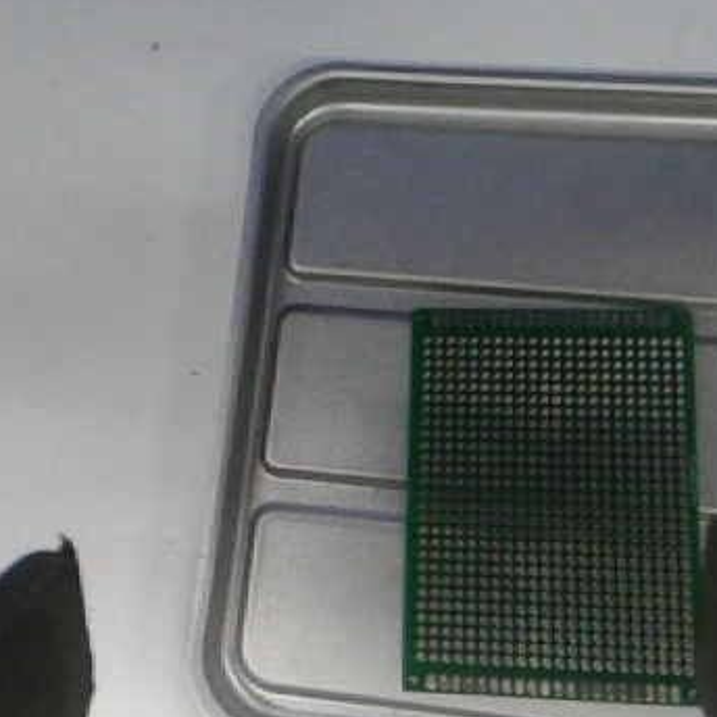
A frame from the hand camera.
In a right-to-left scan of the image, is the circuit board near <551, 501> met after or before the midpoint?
before

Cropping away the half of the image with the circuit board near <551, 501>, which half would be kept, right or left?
left

